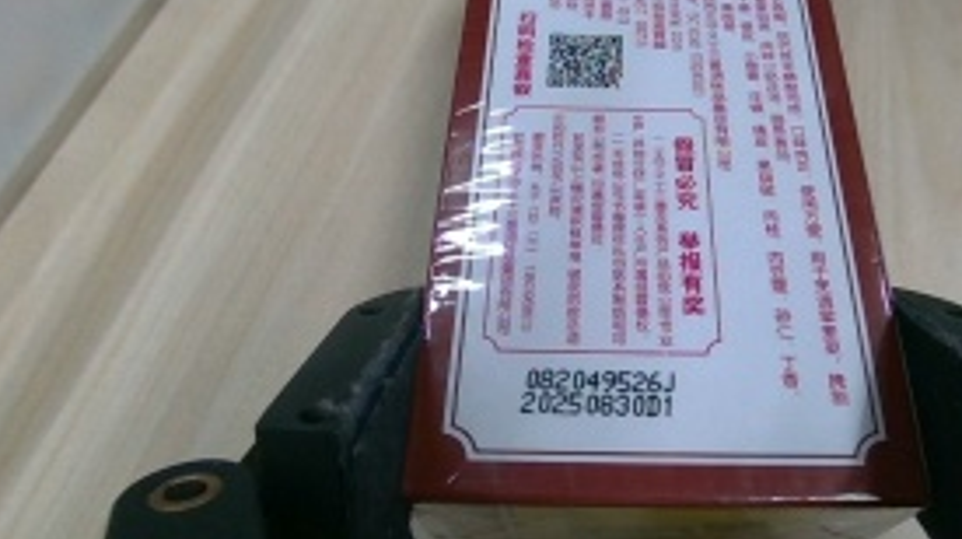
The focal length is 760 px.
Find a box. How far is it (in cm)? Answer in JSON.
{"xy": [662, 379], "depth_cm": 7.9}
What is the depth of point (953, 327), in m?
0.08
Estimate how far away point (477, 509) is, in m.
0.07
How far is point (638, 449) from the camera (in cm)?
7.5
